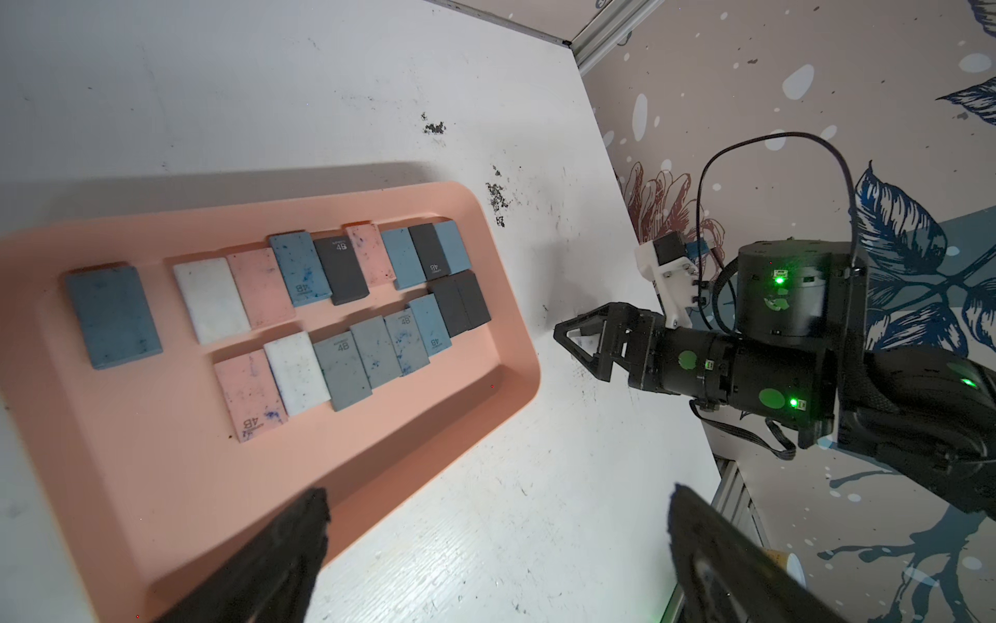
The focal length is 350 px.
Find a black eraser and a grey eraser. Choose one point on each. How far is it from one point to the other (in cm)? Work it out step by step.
Black eraser: pixel (341, 265), depth ≈ 24.9 cm
Grey eraser: pixel (343, 370), depth ≈ 23.3 cm
Gap in the image plane ≈ 6.8 cm
Depth gap = 24.9 − 23.3 = 1.6 cm
Total distance = √(gap in the image plane² + depth gap²) = √(6.8² + 1.6²) = 7.0 cm
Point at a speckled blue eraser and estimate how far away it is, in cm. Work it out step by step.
Location: (300, 267)
Edges: (287, 233), (314, 302)
Span in the image = √((314 − 287)² + (302 − 233)²) = 74 px
Real span ≈ 4.7 cm
Distance from the camera = focal length × real span ÷ span in the image = 350 × 4.7 ÷ 74 = 22.2 cm
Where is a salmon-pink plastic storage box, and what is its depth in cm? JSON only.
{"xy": [135, 458], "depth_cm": 17.4}
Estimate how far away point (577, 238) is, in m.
0.463
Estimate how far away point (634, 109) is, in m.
0.587
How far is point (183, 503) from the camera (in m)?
0.181
